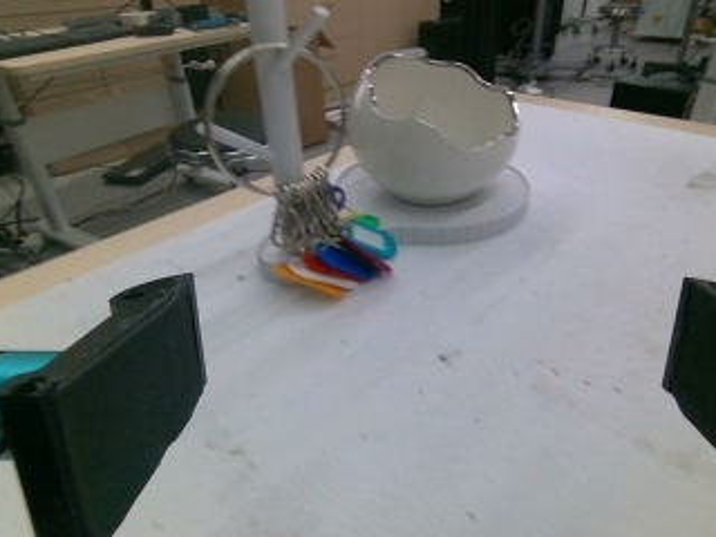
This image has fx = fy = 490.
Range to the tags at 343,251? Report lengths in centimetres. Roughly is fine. 33 centimetres.
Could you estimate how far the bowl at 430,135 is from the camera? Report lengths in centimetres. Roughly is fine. 33 centimetres.
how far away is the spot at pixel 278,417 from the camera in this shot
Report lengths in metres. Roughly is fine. 0.24 metres.
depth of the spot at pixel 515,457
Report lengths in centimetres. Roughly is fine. 21 centimetres.
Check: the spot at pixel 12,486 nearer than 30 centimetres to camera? Yes.
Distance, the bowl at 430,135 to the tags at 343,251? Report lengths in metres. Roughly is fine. 0.10 metres.
